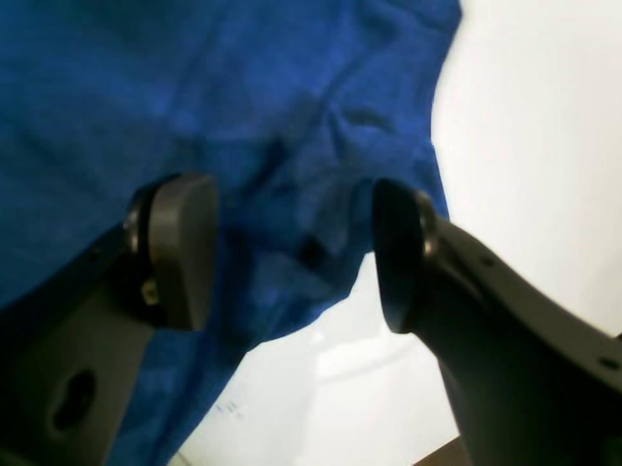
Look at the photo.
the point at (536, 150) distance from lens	7.5 inches
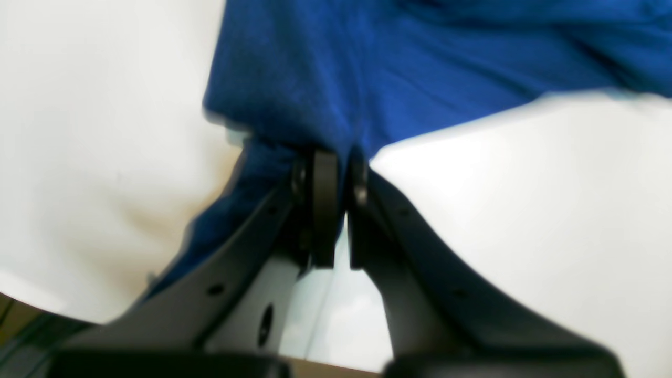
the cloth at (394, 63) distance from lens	5.9 inches
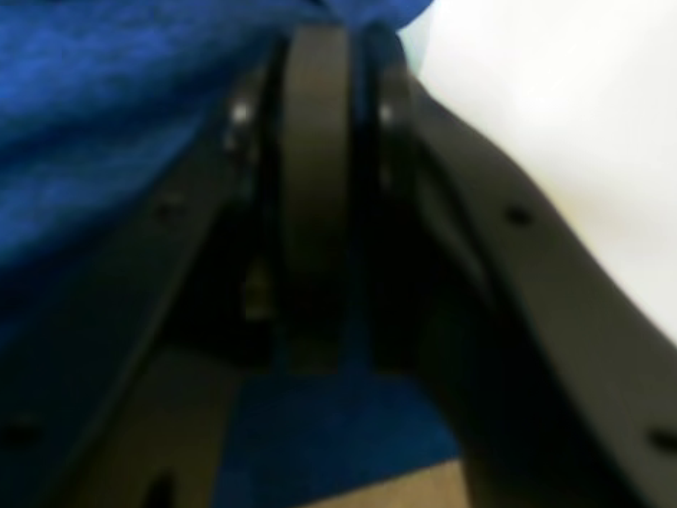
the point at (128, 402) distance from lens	2.5 inches
